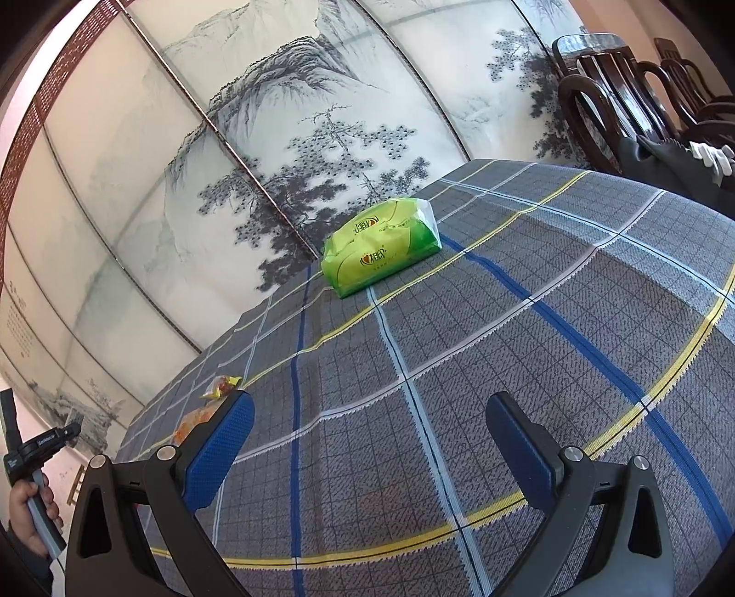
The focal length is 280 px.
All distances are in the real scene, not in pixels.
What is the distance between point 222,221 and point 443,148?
0.604 m

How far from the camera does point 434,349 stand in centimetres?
19.7

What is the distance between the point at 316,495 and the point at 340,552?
46 mm

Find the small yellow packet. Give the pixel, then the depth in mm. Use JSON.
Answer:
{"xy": [221, 385], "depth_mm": 330}

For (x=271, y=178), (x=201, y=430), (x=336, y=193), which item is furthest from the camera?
(x=336, y=193)

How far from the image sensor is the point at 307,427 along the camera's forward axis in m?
0.209

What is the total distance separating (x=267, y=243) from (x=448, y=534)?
2.265ft

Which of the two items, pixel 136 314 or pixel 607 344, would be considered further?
pixel 136 314

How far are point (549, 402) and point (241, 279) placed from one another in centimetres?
73.4

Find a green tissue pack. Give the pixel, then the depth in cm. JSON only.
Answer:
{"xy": [381, 245], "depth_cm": 29.7}

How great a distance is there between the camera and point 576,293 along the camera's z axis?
0.151 m

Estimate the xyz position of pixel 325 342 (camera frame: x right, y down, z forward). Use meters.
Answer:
(-0.045, 0.032, 0.288)

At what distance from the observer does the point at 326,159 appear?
59.5 cm

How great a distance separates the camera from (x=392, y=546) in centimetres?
10.5

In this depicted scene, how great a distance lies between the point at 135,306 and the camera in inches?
26.59

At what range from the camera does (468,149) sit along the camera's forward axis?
65.3 cm

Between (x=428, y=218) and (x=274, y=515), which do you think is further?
(x=428, y=218)

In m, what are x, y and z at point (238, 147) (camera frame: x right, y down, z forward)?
(-0.305, -0.383, 0.530)

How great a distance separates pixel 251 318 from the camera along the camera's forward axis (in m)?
0.537
